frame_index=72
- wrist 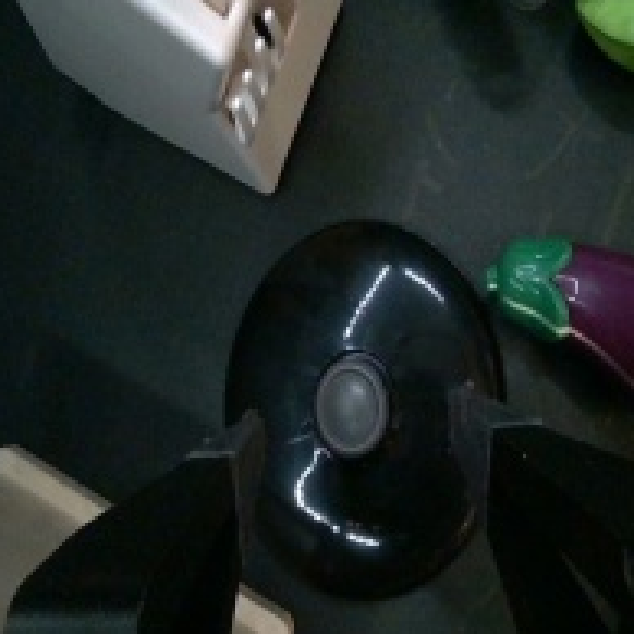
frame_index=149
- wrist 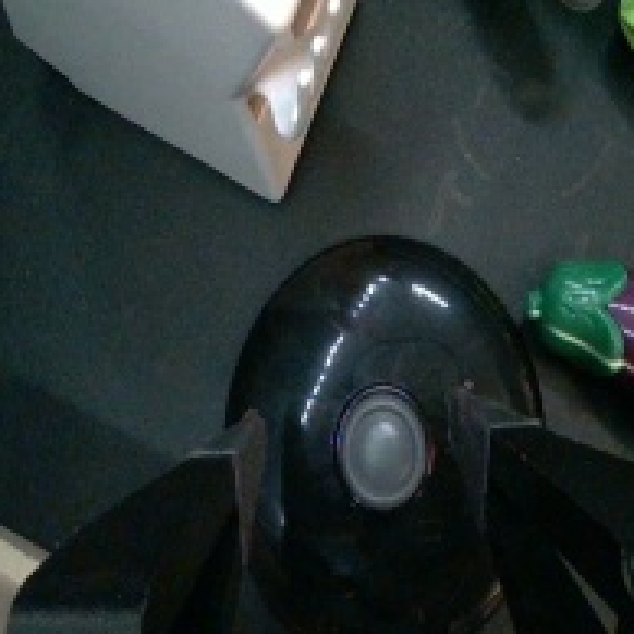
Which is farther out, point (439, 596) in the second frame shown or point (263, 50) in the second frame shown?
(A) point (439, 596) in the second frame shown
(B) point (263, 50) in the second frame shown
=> (A)
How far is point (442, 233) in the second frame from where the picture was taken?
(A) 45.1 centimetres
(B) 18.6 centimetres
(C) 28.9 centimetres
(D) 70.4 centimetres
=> (B)
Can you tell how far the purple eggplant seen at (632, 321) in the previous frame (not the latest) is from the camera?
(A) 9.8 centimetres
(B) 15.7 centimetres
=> (B)
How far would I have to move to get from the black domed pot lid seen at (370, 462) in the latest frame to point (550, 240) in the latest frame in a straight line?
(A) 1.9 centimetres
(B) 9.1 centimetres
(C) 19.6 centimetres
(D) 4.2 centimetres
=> (B)
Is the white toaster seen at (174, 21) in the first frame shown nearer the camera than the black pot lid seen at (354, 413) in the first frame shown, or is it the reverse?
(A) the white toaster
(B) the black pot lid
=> (A)
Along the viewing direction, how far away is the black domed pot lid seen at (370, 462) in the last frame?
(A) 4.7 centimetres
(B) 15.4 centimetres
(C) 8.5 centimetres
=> (B)
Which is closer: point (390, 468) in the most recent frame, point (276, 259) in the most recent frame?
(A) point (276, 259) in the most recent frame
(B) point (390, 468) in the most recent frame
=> (B)
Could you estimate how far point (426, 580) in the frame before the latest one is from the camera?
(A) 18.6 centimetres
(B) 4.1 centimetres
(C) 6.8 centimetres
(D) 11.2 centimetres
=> (A)
